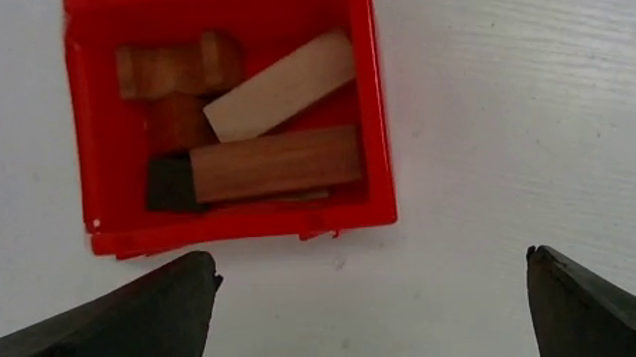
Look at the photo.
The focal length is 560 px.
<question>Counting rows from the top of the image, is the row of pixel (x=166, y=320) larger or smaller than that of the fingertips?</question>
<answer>larger</answer>
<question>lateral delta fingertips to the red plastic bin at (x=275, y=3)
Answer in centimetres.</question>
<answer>4.7 left</answer>
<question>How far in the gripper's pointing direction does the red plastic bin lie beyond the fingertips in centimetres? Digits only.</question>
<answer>15.3</answer>
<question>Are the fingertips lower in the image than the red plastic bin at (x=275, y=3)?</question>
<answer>yes</answer>
